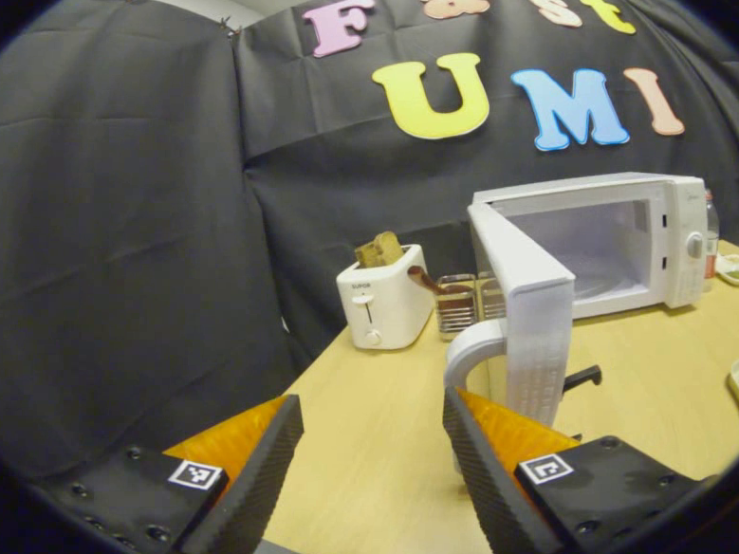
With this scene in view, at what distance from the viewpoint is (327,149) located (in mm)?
857

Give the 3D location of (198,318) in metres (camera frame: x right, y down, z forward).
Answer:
(-0.461, 0.133, 0.723)

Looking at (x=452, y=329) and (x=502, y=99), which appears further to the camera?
(x=502, y=99)

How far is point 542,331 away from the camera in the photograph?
4.67 inches

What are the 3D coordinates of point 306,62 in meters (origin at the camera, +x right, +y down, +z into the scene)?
(-0.223, -0.875, 0.814)

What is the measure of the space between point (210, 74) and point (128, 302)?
892 mm

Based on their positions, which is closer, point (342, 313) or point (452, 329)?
point (452, 329)

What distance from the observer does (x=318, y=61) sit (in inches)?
31.74

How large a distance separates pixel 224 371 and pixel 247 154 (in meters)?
0.788

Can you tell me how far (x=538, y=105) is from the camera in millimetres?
695

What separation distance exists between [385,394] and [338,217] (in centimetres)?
64.2

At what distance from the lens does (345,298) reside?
0.564 m

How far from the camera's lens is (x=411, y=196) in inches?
33.68

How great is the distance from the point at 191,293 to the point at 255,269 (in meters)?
0.231

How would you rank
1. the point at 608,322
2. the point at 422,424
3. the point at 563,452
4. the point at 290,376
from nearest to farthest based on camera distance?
the point at 563,452, the point at 422,424, the point at 608,322, the point at 290,376

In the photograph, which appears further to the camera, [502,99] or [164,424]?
[502,99]

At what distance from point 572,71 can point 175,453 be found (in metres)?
1.257

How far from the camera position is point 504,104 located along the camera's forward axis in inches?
28.57

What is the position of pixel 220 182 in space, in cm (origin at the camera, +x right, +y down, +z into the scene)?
(-44.9, -31.8, 79.2)

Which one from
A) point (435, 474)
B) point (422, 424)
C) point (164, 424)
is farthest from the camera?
point (164, 424)

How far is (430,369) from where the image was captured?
48.6 cm

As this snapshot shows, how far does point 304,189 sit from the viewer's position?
909 millimetres

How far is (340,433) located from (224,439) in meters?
0.328
